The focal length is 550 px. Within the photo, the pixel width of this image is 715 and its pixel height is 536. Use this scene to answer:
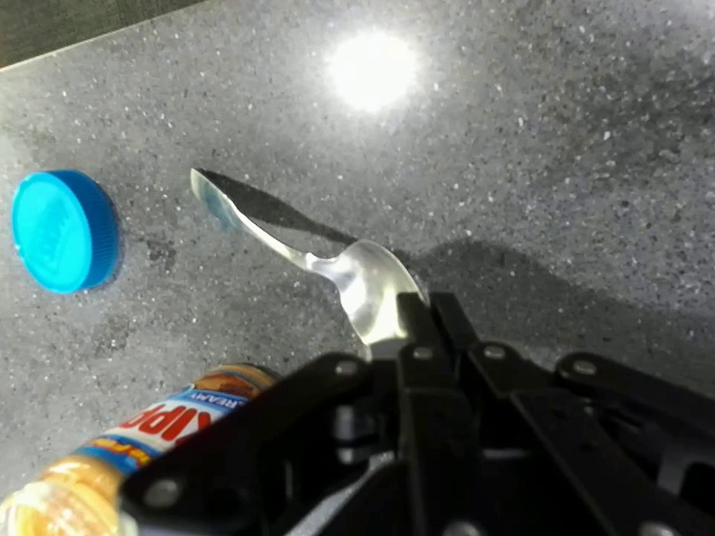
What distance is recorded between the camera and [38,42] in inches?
65.47

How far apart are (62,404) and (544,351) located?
339 millimetres

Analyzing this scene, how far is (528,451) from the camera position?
9.8 cm

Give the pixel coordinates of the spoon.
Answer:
(369,279)

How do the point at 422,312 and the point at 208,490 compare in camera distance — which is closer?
the point at 208,490

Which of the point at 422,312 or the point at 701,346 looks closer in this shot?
the point at 422,312

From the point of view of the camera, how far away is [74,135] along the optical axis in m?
0.32

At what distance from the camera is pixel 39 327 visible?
378mm

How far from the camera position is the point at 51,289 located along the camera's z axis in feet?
1.09

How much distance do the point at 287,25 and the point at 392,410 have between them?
189 mm

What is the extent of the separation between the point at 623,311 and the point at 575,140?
0.217 ft

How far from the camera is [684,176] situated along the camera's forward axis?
0.19 m

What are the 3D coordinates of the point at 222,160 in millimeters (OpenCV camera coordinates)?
(-69, -55, 275)

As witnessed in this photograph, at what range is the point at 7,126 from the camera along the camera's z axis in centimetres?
34.4

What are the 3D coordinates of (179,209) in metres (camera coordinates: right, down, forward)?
(-0.098, -0.032, 0.295)

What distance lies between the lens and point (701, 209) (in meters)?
0.19

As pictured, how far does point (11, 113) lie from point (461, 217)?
0.30 metres
